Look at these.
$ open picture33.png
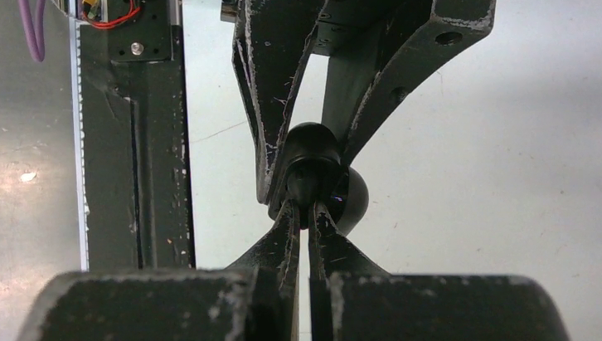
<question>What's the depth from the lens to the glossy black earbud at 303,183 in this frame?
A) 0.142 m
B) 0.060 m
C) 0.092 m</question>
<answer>A</answer>
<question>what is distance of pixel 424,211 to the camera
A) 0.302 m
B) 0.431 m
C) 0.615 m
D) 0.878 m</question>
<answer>B</answer>
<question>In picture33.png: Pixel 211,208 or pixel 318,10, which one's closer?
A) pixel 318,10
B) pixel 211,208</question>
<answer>A</answer>
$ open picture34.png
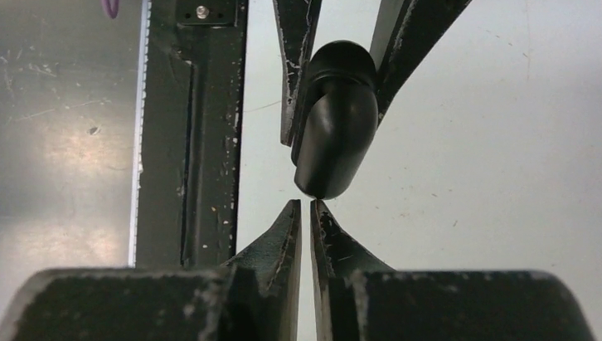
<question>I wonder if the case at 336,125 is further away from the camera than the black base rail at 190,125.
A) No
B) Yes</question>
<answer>A</answer>
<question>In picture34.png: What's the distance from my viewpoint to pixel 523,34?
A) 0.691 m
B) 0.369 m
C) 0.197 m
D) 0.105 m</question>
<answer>B</answer>
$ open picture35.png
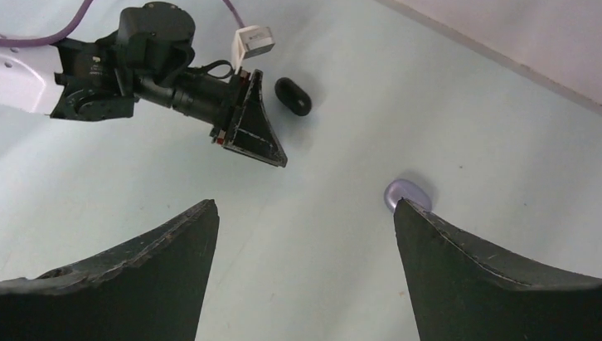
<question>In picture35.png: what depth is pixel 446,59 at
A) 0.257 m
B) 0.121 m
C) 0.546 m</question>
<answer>C</answer>
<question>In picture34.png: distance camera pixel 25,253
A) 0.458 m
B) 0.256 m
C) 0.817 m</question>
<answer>A</answer>
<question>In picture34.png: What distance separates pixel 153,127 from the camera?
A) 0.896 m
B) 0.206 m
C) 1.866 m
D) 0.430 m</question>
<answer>D</answer>
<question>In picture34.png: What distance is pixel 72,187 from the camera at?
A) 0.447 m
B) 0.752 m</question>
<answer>A</answer>
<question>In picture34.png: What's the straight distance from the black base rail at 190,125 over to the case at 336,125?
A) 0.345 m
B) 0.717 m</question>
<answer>A</answer>
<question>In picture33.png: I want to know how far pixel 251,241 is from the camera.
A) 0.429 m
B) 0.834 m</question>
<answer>A</answer>
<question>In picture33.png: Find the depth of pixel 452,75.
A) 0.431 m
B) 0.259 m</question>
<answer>A</answer>
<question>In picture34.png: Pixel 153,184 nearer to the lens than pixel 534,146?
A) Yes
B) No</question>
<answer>B</answer>
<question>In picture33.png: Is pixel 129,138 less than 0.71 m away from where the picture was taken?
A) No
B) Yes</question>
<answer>B</answer>
